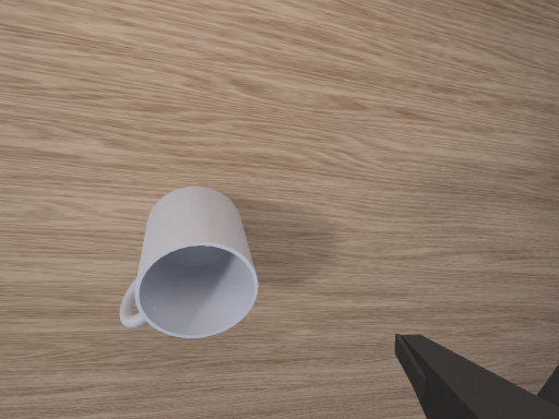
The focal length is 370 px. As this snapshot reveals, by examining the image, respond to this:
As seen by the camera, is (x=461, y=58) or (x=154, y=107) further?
(x=461, y=58)

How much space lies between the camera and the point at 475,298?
0.510m

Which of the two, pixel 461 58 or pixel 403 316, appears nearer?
pixel 461 58

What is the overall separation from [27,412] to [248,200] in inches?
14.20

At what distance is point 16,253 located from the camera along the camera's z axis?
13.19 inches

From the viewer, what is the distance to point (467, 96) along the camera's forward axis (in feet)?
1.200

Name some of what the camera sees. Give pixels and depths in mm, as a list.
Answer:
- mug (195, 274): 367 mm

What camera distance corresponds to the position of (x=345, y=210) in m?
0.394

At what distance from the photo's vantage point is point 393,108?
354 millimetres

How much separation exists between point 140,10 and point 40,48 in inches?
3.06

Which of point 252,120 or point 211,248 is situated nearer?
point 252,120

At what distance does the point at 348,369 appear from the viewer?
51.8 cm

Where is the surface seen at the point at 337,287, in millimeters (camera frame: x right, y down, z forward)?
(70, 94, 443)

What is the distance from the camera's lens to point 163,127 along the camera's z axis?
0.314m

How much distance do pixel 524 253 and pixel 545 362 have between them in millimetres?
278

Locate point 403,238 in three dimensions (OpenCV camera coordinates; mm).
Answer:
(145, 34, 431)

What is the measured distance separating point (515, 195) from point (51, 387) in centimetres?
58.3

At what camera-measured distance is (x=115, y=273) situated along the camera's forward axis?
36.7cm
